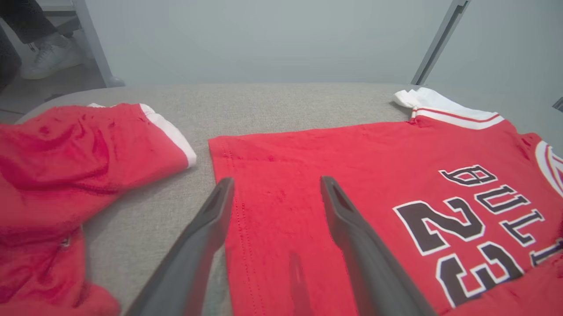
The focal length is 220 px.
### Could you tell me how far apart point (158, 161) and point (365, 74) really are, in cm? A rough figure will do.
73 centimeters

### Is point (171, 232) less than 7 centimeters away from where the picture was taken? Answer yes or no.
no

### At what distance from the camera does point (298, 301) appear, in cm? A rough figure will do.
13 centimeters

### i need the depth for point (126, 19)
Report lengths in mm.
485 millimeters

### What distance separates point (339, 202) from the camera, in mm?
86 millimeters

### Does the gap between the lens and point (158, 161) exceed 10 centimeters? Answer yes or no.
yes

